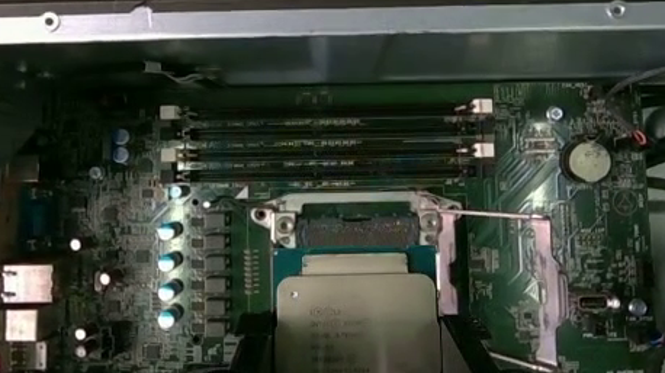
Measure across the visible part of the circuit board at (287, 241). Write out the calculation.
Real span ≈ 29.6 cm
Edge pixels: (42, 241), (648, 241)
Span in pixels = 648 − 42 = 606 px
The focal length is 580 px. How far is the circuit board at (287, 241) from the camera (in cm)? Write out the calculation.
Distance = focal length × real span / span in pixels = 580 × 29.6 / 606 = 28.3 cm
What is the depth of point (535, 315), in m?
0.276
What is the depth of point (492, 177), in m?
0.282
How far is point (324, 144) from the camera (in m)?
0.284
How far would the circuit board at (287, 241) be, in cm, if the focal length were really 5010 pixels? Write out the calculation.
Distance = focal length × real span / span in pixels = 5010 × 29.6 / 606 = 244.7 cm
